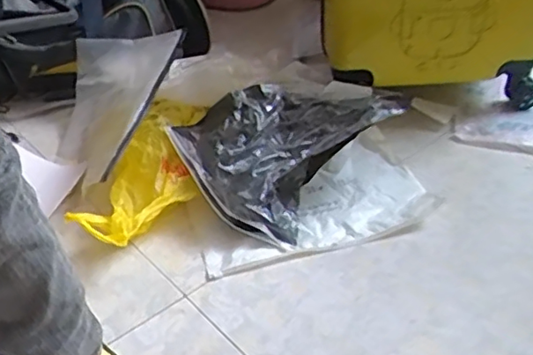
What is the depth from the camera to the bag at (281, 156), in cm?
94.3
